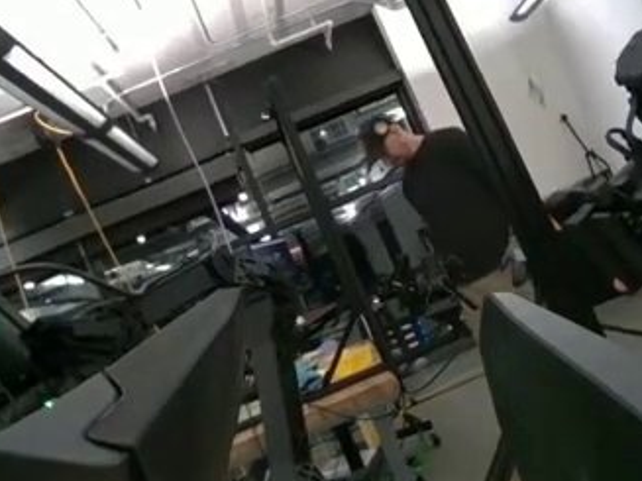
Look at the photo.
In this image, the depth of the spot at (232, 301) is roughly 0.10 m.
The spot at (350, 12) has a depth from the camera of 5.30 m.
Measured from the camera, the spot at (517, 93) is 4.85 m away.
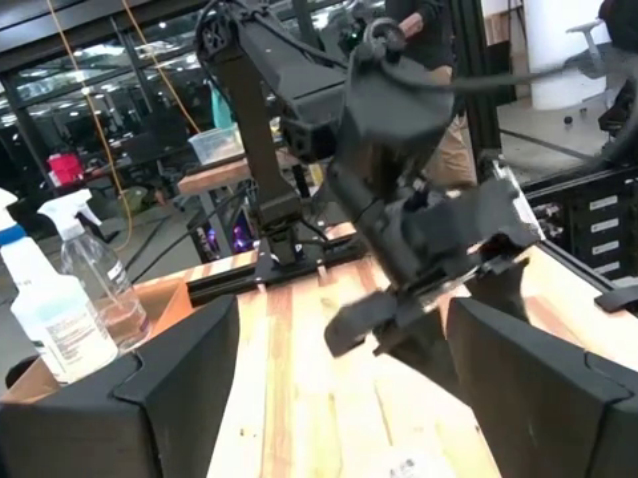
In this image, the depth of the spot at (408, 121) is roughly 0.26 m.
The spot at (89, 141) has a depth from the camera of 4.64 m.
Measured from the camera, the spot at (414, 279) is 0.29 m away.
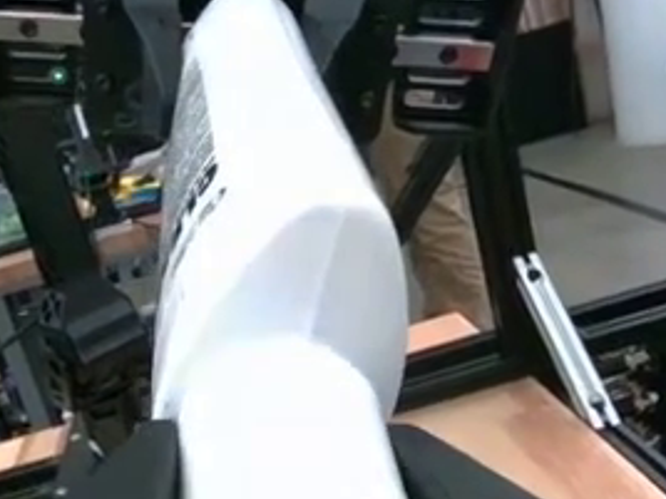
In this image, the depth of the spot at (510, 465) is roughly 0.60 m.
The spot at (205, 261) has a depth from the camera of 0.11 m.
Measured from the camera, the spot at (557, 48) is 5.13 m away.
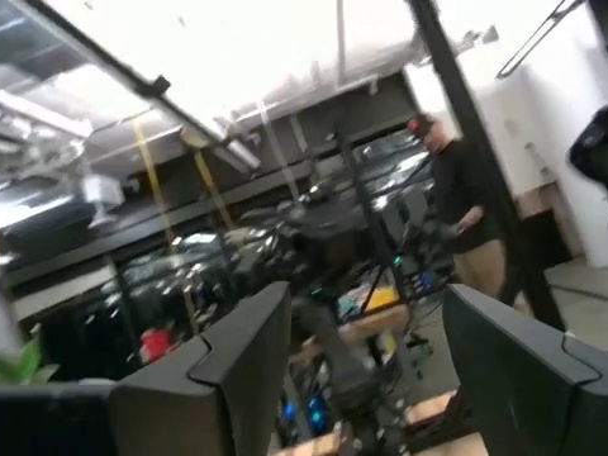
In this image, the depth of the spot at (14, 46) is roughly 2.84 m.
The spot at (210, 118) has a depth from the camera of 3.25 m.
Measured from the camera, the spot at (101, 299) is 5.28 m away.
